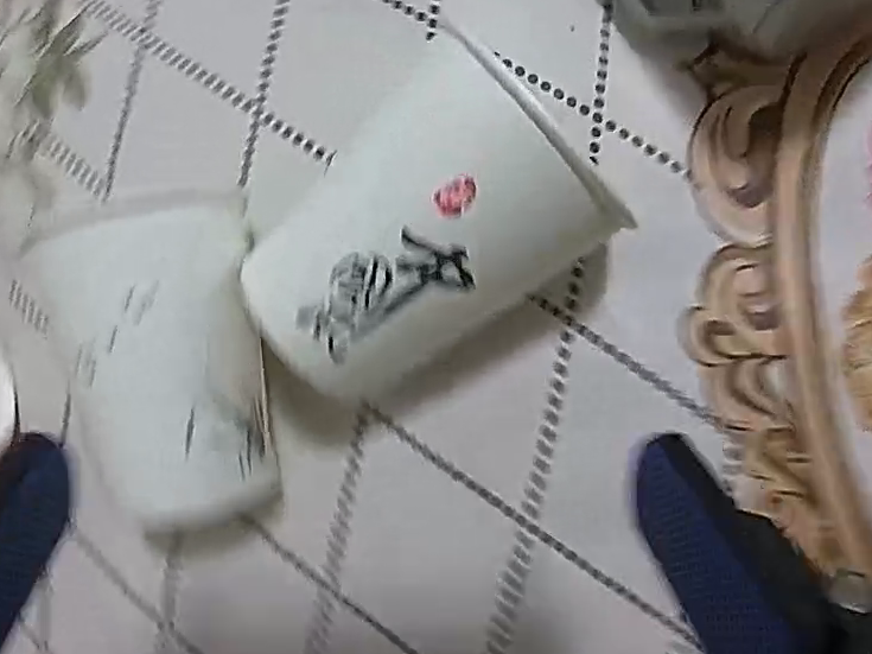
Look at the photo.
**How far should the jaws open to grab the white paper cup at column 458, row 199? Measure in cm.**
5.8

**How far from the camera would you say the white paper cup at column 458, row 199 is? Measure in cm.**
17.7

